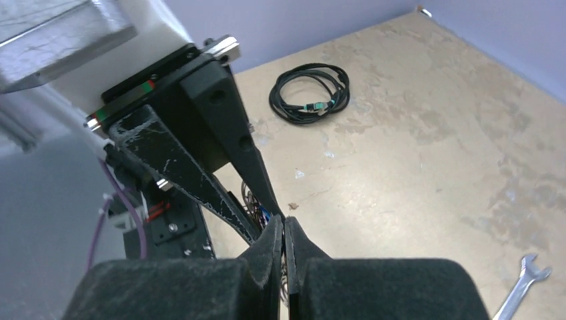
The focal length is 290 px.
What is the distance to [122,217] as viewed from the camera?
49.3 cm

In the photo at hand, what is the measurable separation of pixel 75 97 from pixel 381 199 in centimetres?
43.8

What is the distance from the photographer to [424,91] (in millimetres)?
610

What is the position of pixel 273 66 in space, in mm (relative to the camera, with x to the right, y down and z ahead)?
(-35, -239, 708)

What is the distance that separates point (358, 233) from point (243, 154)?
0.334 meters

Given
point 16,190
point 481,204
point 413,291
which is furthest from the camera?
point 16,190

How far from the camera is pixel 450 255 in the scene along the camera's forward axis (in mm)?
414

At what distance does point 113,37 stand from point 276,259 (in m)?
0.082

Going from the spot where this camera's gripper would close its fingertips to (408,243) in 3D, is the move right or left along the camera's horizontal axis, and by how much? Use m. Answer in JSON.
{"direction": "right", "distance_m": 0.180}

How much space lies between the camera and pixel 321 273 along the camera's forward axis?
0.035 meters

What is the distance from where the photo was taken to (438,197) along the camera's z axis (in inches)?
18.41

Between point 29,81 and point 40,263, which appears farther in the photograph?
point 40,263

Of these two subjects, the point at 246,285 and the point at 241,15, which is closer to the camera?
the point at 246,285

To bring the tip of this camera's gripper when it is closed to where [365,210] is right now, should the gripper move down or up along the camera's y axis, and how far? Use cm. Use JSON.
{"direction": "down", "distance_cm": 4.9}

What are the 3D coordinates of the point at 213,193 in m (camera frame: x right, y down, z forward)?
(-0.041, 0.016, 0.160)

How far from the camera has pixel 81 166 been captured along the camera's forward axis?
0.572 metres

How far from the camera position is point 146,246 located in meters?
0.457

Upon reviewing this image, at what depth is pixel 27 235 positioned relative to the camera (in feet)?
1.610

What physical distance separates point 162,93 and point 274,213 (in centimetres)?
9.1

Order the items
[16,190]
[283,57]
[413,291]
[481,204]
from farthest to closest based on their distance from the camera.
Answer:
1. [283,57]
2. [16,190]
3. [481,204]
4. [413,291]

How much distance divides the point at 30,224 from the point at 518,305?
2.514 feet

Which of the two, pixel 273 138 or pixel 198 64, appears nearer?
pixel 198 64

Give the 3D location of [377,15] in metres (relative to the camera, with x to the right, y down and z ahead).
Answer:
(0.244, -0.408, 0.790)

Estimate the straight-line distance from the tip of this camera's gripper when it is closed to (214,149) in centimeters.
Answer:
5.6

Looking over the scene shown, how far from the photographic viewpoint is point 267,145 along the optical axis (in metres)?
0.566

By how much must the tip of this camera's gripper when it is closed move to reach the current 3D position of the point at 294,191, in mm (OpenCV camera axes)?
(13, 21, 351)

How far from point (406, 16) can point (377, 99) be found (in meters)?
0.353
